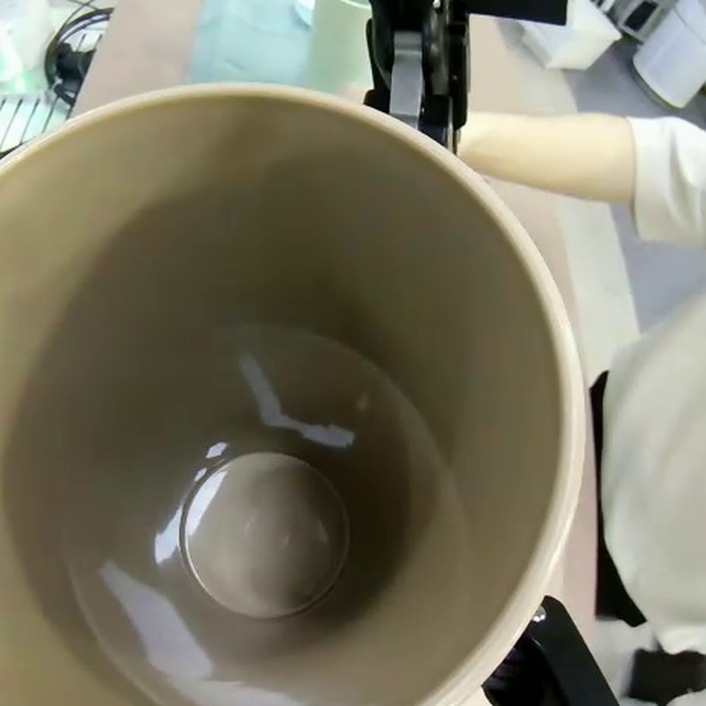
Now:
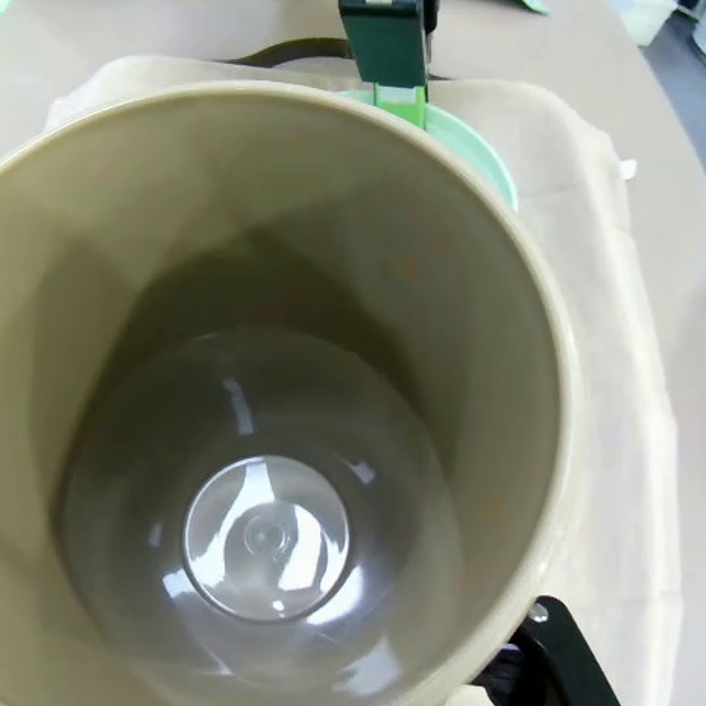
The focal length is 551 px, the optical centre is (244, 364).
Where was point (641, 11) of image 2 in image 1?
[582, 41]
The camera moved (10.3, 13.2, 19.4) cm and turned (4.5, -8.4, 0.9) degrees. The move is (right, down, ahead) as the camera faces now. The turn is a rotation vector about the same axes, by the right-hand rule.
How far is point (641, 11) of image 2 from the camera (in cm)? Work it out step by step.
In image 1: (582, 41)
Lens distortion: too large to triangulate
Depth ≈ 150.4 cm
